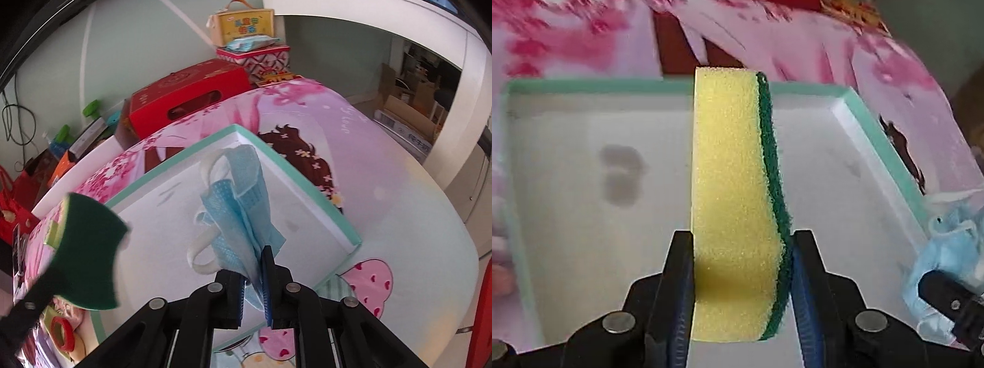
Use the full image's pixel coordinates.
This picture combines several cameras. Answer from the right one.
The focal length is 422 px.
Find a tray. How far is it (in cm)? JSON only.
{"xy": [576, 213], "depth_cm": 21.7}
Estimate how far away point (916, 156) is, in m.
0.412
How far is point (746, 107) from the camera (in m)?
0.150
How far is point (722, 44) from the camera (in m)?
0.380
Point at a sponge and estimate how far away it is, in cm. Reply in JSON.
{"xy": [737, 206], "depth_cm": 12.6}
